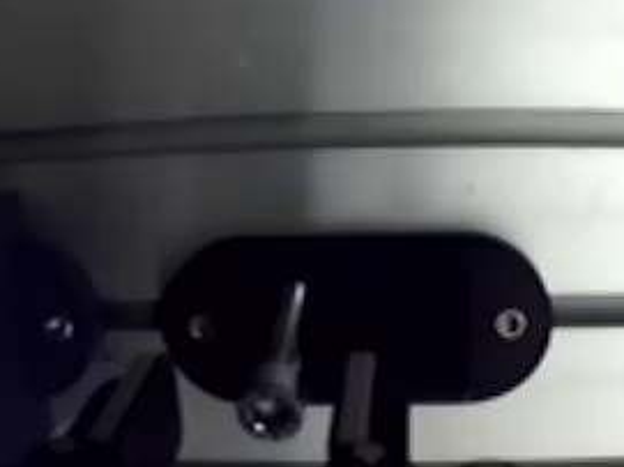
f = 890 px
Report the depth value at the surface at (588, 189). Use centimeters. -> About 22 cm.
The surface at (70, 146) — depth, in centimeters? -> About 25 cm.
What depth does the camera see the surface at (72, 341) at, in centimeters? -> About 24 cm.
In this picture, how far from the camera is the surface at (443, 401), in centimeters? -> About 23 cm.
